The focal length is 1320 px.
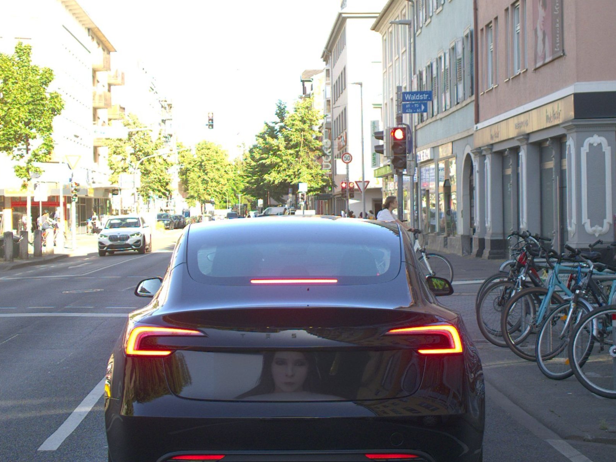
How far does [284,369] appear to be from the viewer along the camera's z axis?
5774 millimetres

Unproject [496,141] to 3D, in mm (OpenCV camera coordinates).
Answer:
(5443, -2568, 38275)

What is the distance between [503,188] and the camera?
1472 inches

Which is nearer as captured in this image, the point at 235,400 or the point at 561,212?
the point at 235,400

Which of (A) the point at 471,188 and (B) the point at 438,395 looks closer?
(B) the point at 438,395

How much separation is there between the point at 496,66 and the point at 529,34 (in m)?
4.63

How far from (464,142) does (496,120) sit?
20.2 ft

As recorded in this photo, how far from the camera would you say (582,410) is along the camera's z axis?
9.81 metres

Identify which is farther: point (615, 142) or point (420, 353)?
point (615, 142)

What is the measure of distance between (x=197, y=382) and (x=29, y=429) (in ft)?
11.9

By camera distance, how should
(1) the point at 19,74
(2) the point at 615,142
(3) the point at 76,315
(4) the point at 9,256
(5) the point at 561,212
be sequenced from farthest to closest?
(1) the point at 19,74 > (4) the point at 9,256 > (5) the point at 561,212 > (2) the point at 615,142 > (3) the point at 76,315

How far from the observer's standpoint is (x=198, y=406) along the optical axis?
584 cm

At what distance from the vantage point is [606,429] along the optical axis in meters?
8.99

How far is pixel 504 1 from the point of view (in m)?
37.0

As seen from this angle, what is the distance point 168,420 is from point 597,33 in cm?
2298

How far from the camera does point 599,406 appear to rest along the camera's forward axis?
9.94m

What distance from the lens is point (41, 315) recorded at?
1888 centimetres

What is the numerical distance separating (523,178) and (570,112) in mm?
6434

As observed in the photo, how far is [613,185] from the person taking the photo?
27142 millimetres

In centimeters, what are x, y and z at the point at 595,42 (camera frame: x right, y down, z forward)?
(594, -386, 2731)

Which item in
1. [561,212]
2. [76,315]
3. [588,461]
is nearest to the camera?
[588,461]

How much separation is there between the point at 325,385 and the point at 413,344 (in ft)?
1.41

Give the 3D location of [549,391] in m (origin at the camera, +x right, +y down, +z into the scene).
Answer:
(1.97, 1.30, 10.75)
